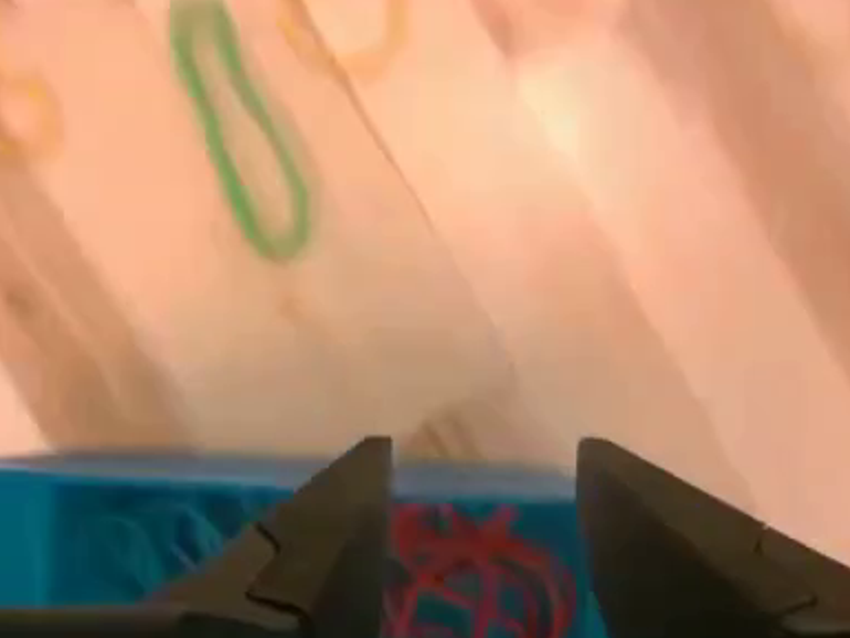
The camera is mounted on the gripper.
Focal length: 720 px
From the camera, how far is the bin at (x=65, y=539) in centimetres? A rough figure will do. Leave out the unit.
21
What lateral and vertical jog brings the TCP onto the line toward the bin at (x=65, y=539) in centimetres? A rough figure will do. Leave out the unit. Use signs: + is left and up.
(12, -7)
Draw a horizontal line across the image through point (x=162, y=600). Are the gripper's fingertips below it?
no
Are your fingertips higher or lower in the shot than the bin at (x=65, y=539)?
higher
